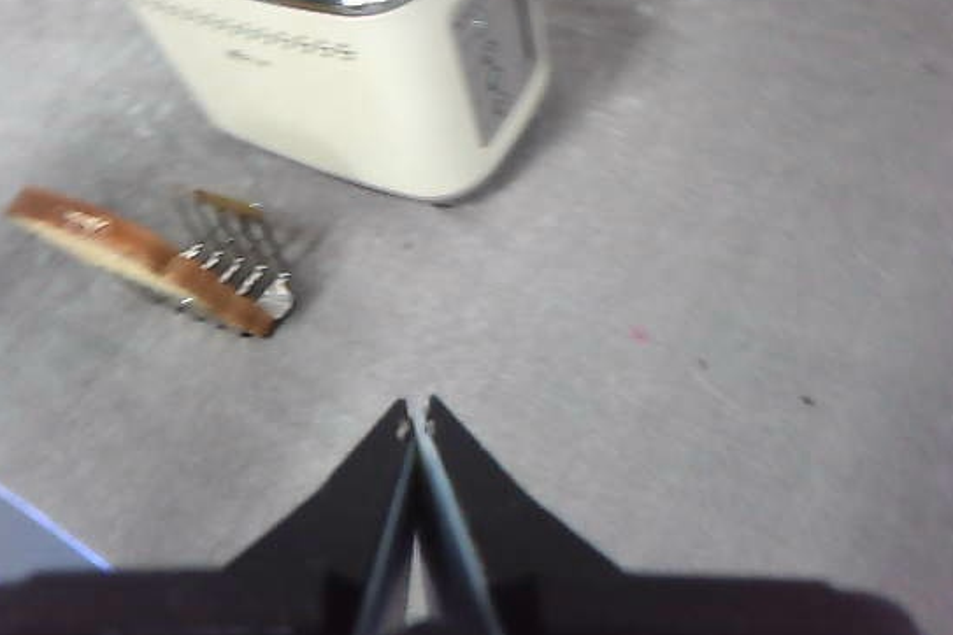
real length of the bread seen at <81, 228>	15.1 cm
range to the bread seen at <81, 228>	40.0 cm
